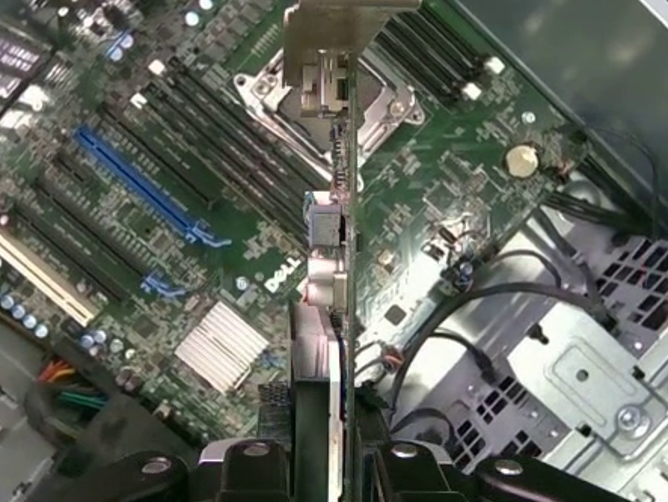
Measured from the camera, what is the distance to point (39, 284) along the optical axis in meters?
0.346

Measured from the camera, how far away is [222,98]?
0.351m

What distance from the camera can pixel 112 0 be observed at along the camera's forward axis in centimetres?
33.5

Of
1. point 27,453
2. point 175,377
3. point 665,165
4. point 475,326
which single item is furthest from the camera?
point 475,326

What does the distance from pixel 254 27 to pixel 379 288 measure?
0.177 metres

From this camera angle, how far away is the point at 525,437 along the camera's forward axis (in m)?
0.342

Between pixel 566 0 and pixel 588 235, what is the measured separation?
0.180m

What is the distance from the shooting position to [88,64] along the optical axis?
342 millimetres

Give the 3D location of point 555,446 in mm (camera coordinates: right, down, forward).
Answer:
(114, 101, 319)

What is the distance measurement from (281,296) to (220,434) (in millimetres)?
98

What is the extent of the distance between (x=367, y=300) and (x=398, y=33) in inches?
6.49

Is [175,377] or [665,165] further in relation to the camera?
[175,377]

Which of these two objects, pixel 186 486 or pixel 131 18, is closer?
pixel 186 486

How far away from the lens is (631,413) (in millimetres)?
313

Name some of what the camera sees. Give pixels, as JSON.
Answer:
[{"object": "gpu", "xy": [329, 261]}]

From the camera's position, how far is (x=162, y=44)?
344 millimetres

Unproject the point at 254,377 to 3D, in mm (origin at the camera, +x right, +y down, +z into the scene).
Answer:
(-51, 80, 378)

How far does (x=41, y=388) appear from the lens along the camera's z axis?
0.315 meters
